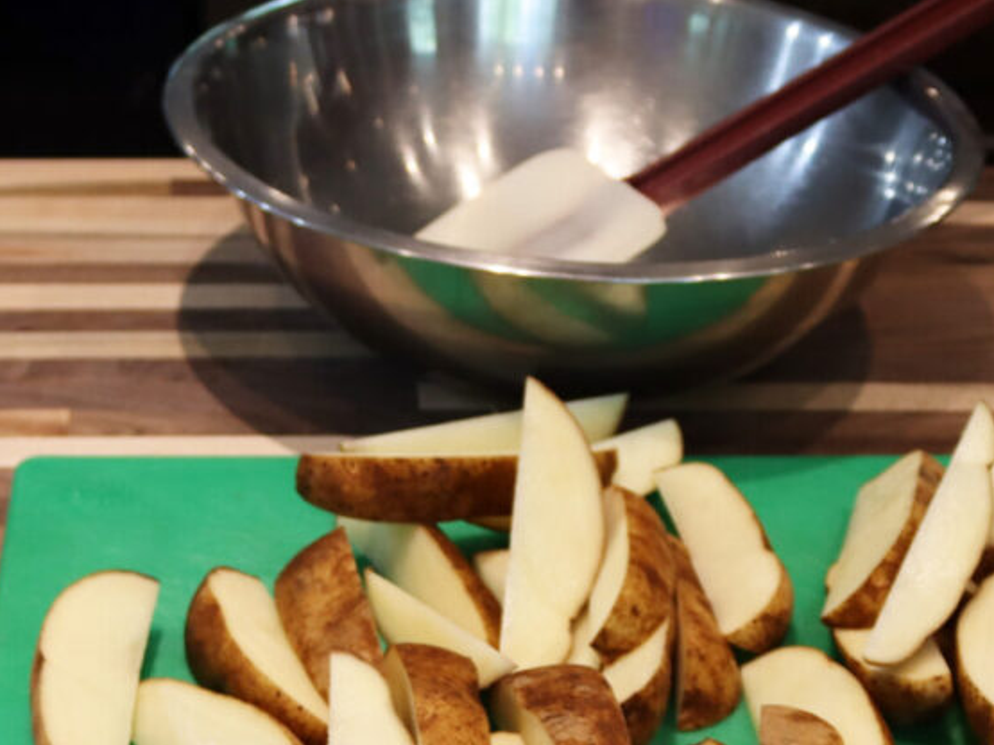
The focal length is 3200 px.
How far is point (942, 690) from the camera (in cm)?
87.5
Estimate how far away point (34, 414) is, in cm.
103.7
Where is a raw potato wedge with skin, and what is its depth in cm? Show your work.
Position in the image: (416, 486)
Edge pixels: (294, 488), (604, 480)
Apparent span = sqrt((604 - 294)^2 + (488 - 480)^2) = 310 px
Physical span ≈ 8.9 cm
Distance from the camera = focal length * physical span / apparent span = 3200 * 8.9 / 310 = 91.9 cm
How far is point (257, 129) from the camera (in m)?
1.098
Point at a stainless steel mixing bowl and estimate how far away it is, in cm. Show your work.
Position in the image: (516, 94)
Edge pixels: (171, 124), (953, 206)
Apparent span = sqrt((953 - 171)^2 + (206 - 124)^2) = 786 px
Physical span ≈ 27.3 cm
Distance from the camera = focal length * physical span / apparent span = 3200 * 27.3 / 786 = 111.1 cm
